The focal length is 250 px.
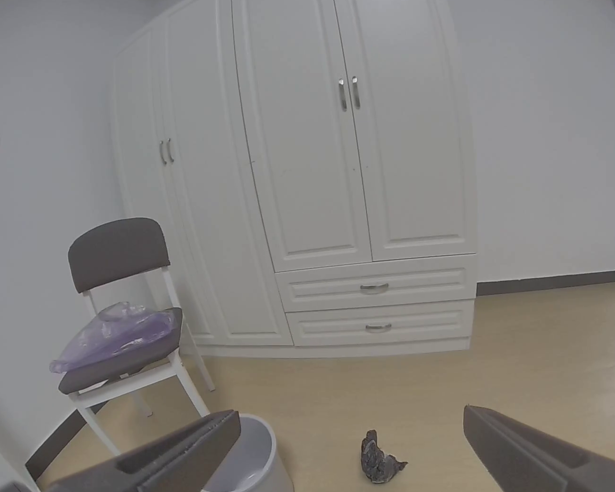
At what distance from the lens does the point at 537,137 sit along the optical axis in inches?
39.03

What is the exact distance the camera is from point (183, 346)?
1.311 meters

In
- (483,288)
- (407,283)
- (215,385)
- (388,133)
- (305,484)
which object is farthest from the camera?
(483,288)

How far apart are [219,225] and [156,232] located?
26.0cm

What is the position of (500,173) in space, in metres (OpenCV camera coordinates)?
(1.051, -0.451, 1.117)

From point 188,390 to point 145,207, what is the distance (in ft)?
3.029

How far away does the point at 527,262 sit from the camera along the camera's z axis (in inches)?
45.55

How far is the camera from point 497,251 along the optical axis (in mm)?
1212

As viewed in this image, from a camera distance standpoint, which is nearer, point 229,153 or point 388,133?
point 388,133

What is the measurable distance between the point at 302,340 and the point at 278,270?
0.342m

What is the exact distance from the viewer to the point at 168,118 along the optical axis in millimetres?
993

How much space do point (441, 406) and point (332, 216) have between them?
2.550 ft

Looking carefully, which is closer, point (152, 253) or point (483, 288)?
point (152, 253)

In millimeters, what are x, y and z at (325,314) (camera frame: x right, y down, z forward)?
(75, 283, 998)

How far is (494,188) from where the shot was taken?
1147 mm

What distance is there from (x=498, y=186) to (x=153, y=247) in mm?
1686

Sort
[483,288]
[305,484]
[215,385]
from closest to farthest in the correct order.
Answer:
1. [305,484]
2. [215,385]
3. [483,288]

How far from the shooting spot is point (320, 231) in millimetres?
924

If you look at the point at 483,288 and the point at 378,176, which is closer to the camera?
the point at 378,176

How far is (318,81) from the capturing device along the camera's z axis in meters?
0.803

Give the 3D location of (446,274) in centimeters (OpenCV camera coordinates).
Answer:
(51.4, 9.5, 81.5)

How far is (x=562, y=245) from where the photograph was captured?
1049 millimetres

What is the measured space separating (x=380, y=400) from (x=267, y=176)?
922 mm
